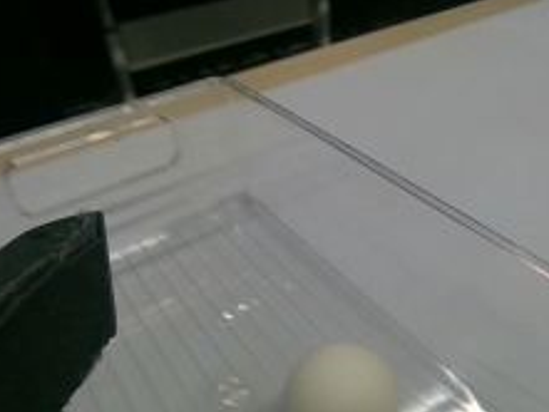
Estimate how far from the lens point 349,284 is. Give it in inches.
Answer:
10.8
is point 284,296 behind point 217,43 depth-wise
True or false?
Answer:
false
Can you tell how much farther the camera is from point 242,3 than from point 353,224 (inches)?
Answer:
64.0
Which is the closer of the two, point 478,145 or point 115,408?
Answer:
point 115,408
